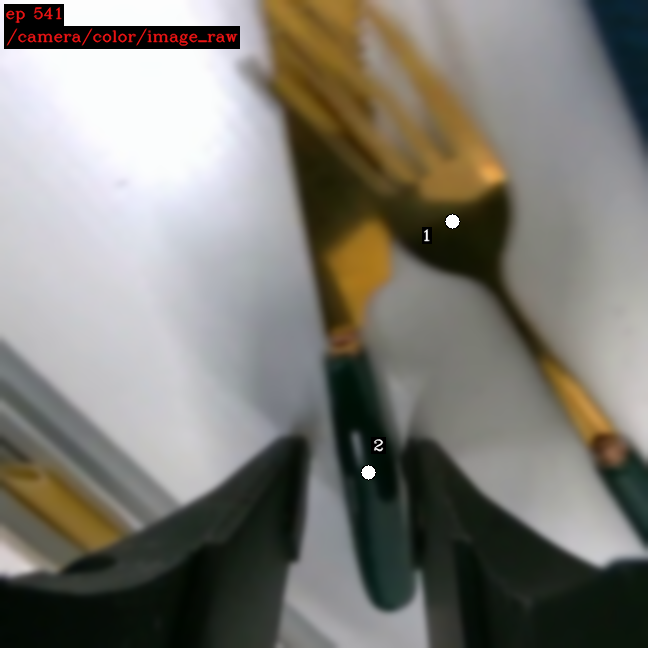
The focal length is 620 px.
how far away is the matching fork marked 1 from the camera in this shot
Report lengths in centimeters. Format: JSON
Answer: {"result_cm": 11.5}
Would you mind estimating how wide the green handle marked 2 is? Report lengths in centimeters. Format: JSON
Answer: {"result_cm": 1.3}
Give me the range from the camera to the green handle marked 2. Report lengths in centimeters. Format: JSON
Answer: {"result_cm": 14.4}
